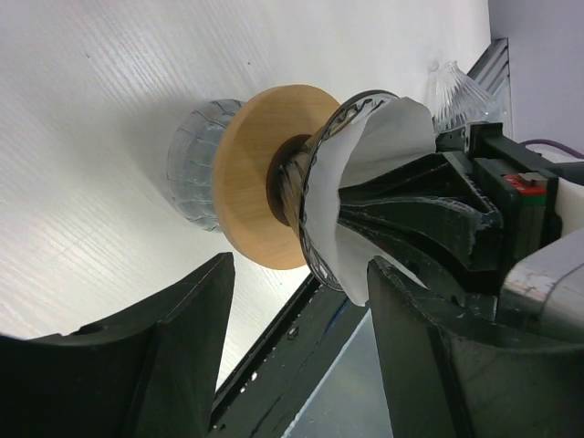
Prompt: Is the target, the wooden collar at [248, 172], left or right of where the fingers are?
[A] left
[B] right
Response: A

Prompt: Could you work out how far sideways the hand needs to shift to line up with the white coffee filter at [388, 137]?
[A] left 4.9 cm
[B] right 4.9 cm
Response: B

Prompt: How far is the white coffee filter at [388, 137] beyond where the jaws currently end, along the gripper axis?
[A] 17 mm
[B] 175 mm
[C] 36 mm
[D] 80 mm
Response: D

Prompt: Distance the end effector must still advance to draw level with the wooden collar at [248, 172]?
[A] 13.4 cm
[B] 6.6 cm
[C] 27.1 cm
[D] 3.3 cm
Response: B

